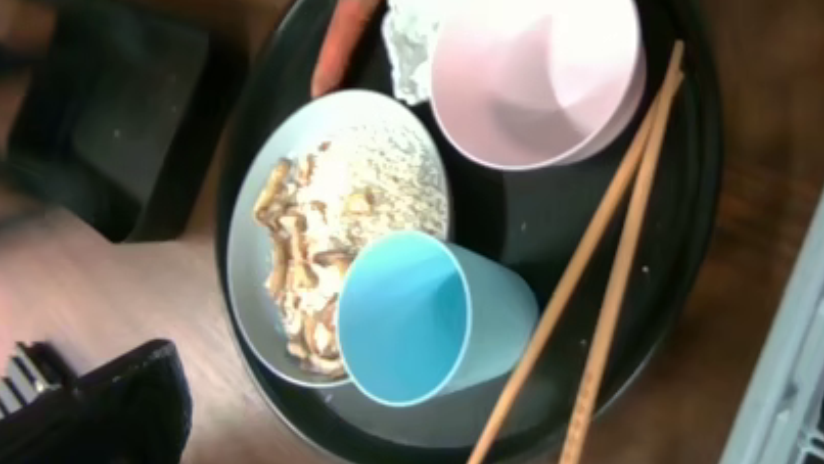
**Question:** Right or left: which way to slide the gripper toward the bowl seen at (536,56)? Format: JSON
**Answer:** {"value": "right"}

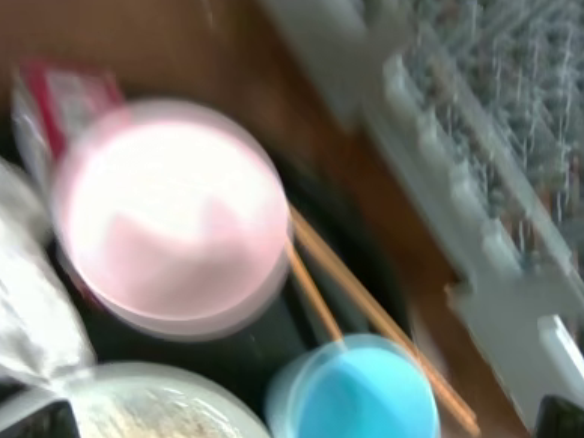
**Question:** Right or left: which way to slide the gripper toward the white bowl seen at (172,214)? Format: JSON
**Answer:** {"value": "left"}

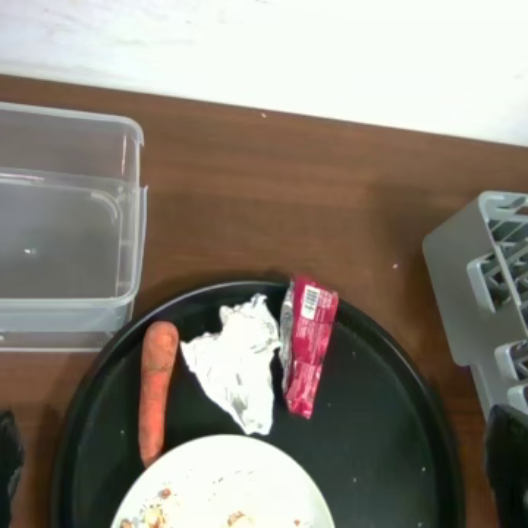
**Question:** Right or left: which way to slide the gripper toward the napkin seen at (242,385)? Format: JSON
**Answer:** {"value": "left"}

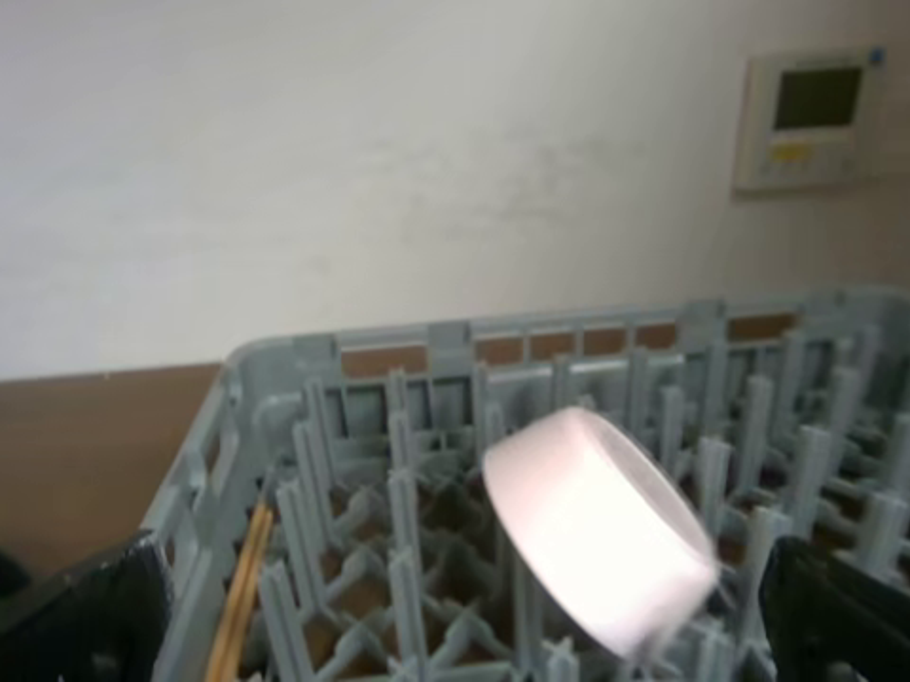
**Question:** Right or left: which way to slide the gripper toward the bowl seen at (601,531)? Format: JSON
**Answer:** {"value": "right"}

